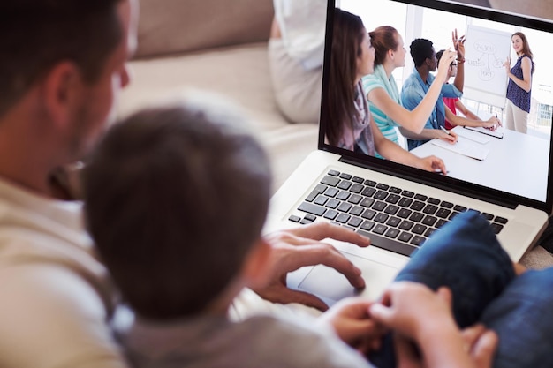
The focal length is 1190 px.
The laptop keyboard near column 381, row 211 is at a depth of 165.9 cm.
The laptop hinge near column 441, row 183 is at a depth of 168.8 cm.
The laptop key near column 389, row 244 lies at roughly 160.8 cm from the camera.
